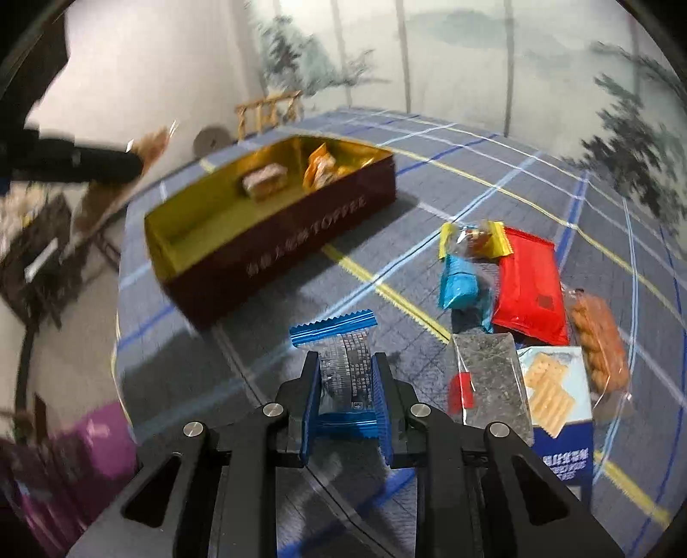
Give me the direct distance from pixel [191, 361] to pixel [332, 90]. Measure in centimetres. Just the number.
174.6
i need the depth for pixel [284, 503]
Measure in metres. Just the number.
0.097
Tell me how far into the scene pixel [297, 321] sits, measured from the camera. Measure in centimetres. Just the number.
17.2
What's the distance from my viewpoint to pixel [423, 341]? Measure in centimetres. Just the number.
15.1
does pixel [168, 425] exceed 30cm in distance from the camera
nope
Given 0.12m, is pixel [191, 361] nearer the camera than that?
nope
